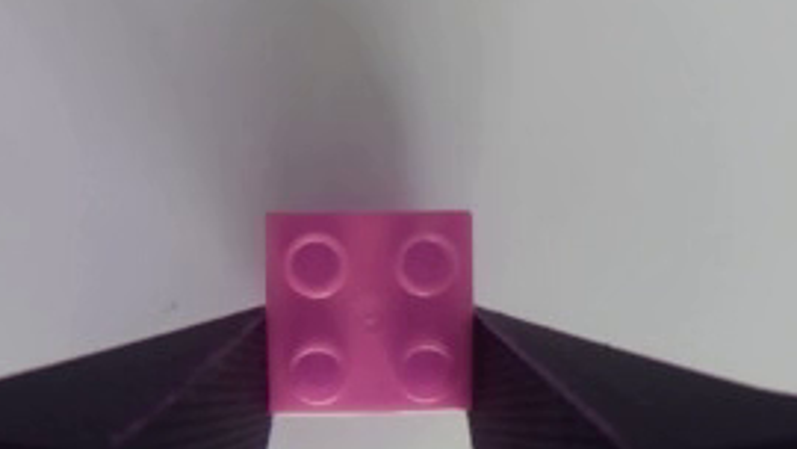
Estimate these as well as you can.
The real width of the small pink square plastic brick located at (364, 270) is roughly 3.0 cm.
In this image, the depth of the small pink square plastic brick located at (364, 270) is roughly 9.8 cm.
